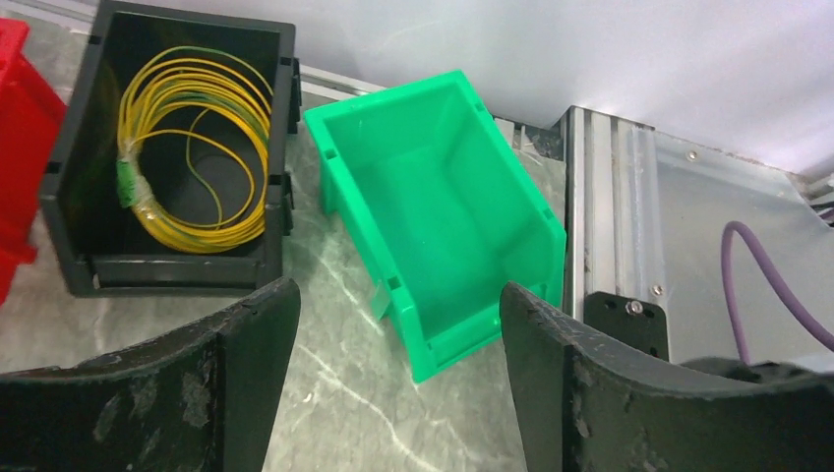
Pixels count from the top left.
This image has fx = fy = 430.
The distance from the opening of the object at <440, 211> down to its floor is 7.7cm.
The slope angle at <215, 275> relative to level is 51°.
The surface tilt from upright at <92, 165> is 4°.
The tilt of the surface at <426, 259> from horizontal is 1°.
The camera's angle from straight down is 25°.
